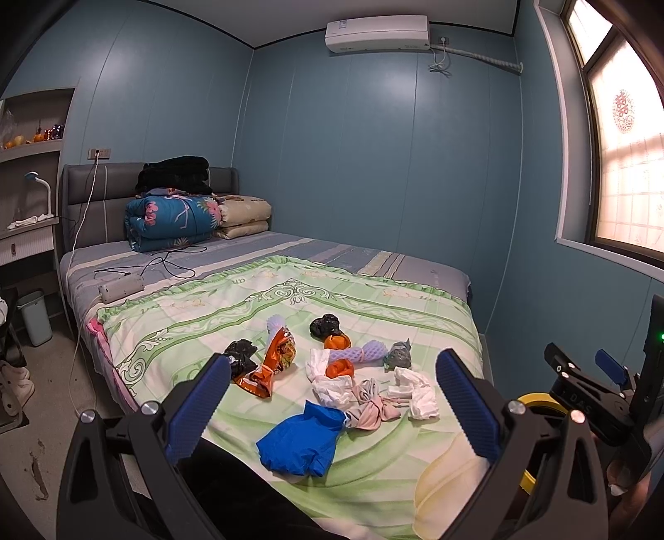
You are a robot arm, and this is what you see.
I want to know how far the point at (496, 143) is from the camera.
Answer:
roughly 1.38 metres
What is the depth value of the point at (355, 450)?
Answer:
roughly 0.31 metres
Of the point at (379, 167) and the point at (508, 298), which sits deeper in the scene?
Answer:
the point at (379, 167)
